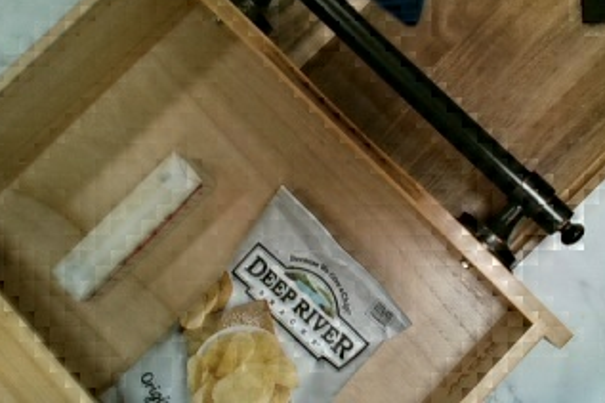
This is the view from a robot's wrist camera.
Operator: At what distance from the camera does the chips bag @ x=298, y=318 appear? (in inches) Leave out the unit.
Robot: 15.3
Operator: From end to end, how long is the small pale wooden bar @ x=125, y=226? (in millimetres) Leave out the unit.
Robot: 119
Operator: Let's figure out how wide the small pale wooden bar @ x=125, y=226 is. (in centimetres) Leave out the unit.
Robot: 2.8
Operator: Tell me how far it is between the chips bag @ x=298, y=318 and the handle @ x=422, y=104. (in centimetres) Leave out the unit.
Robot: 16.2
